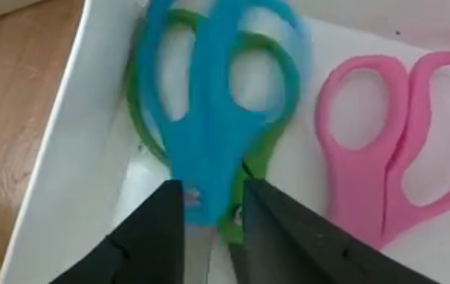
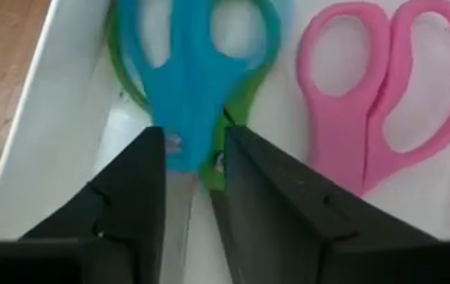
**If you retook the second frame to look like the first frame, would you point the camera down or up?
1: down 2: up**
2: up

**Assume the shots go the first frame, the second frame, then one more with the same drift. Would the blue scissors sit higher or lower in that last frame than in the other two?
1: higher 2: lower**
1: higher

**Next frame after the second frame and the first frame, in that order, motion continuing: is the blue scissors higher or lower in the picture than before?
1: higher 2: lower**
2: lower

